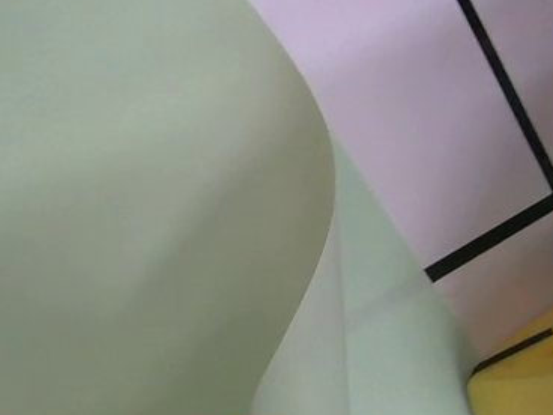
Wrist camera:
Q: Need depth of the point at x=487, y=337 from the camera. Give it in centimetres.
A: 14.6 centimetres
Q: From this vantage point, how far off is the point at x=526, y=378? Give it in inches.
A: 4.6 inches
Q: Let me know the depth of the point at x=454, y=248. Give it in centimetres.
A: 14.6 centimetres
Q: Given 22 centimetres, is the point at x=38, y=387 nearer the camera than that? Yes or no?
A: yes
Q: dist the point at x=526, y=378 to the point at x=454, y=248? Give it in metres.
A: 0.039 metres
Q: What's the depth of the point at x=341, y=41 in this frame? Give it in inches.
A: 5.7 inches
